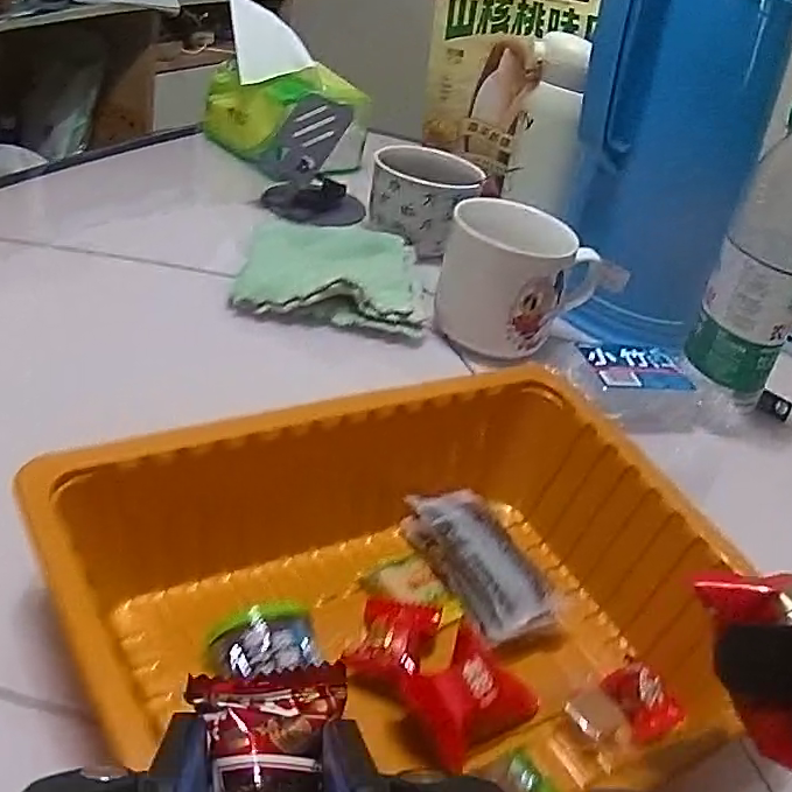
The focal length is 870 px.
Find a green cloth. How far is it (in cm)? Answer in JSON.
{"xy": [352, 279], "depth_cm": 53.9}
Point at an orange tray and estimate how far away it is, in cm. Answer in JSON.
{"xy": [159, 537], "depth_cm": 36.3}
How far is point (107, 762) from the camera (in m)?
0.317
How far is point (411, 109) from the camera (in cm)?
128.6
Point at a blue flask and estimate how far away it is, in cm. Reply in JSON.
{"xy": [702, 5], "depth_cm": 43.1}
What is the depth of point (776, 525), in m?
0.472
